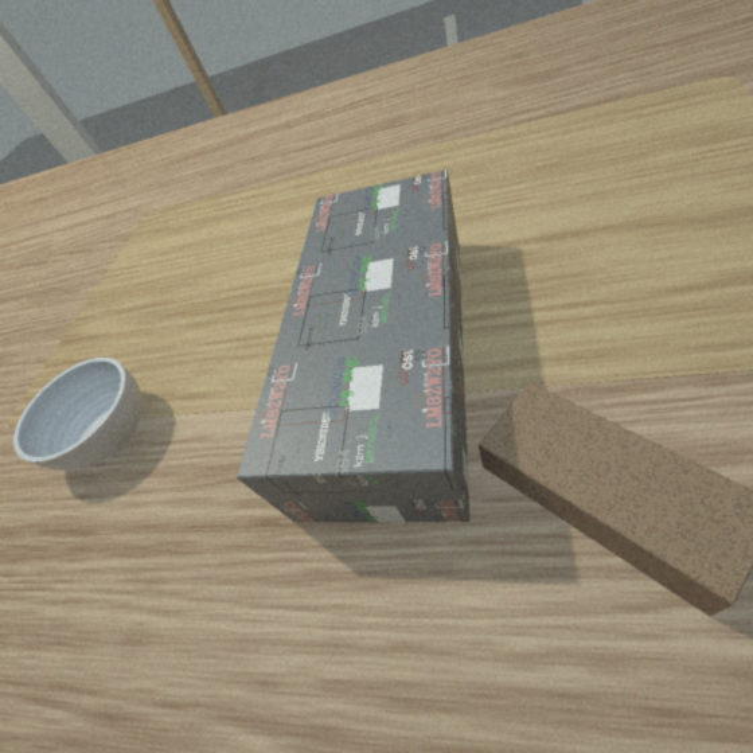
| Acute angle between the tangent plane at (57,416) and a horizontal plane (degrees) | 70 |
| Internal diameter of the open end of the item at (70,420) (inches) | 3.3 |
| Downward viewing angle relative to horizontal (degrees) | 50 |
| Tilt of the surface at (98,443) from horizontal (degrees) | 84 |
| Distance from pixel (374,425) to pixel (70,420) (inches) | 11.6 |
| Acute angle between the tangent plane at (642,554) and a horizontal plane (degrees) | 89 |
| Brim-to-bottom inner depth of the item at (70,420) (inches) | 1.4 |
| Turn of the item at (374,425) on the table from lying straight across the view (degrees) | 85 |
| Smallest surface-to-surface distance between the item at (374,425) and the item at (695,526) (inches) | 0.3 |
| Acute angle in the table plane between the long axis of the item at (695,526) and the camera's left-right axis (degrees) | 44 |
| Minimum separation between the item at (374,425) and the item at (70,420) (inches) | 5.4 |
